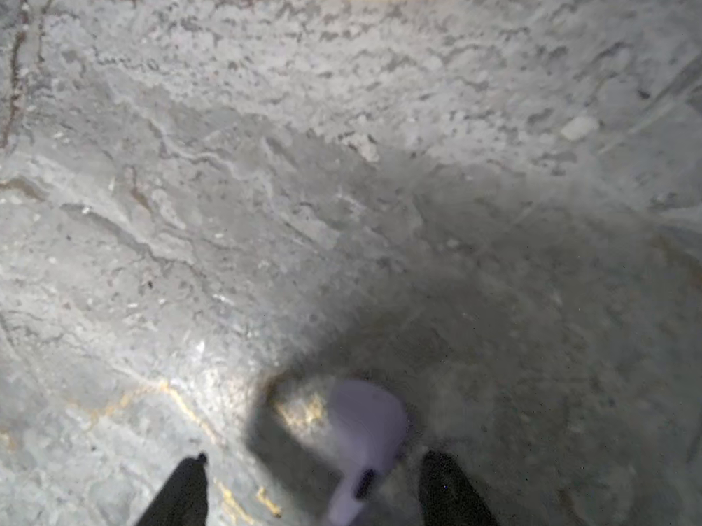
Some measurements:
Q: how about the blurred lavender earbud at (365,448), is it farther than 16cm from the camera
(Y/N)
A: N
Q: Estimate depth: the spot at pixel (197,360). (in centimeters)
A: About 11.1cm
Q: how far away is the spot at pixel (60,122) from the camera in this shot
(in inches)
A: About 4.4in
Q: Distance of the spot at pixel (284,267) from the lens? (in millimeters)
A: About 104mm
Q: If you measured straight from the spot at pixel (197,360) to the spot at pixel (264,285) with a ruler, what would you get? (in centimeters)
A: About 2.5cm
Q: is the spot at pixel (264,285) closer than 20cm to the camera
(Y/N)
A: Y
